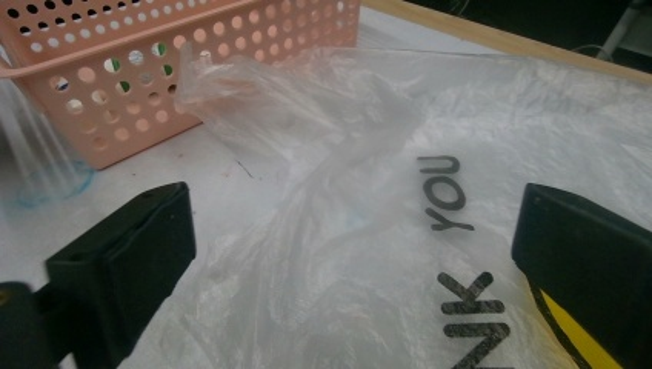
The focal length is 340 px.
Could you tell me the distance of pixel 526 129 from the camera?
25.2 cm

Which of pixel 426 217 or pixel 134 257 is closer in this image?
pixel 134 257

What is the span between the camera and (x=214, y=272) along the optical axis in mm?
184

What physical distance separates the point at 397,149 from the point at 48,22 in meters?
0.354

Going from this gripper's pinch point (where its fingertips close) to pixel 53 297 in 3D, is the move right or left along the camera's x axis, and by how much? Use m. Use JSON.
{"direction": "left", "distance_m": 0.055}

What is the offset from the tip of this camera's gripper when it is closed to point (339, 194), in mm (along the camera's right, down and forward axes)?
(0, 0, 105)

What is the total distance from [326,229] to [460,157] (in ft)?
0.365

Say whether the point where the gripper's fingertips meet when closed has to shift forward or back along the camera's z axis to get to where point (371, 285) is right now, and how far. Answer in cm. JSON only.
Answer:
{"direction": "forward", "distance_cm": 6.3}

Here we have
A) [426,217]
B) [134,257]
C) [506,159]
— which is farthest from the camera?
[506,159]

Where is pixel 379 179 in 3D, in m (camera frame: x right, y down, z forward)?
(0.036, -0.004, 0.225)

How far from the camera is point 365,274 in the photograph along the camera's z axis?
180 millimetres

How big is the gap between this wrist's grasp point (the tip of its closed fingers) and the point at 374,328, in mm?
81

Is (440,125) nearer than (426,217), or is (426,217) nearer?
(426,217)

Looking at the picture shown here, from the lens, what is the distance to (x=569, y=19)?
54.78 inches

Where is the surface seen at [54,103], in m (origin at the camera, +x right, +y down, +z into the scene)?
(-0.158, -0.047, 0.194)

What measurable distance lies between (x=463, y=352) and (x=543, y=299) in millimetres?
50

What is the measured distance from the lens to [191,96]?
249 millimetres

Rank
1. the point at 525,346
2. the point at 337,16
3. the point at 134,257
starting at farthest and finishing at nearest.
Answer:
the point at 337,16 > the point at 525,346 > the point at 134,257

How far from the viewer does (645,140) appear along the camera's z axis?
24.1 centimetres

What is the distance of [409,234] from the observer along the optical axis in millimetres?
196

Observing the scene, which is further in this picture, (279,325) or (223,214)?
(223,214)

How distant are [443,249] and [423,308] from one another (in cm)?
3.8

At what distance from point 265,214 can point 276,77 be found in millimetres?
127

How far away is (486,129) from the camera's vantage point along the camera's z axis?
25.3 cm

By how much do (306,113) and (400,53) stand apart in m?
0.095

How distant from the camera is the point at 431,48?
0.350 m

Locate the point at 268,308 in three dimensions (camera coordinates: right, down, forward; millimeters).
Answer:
(-29, 63, 169)
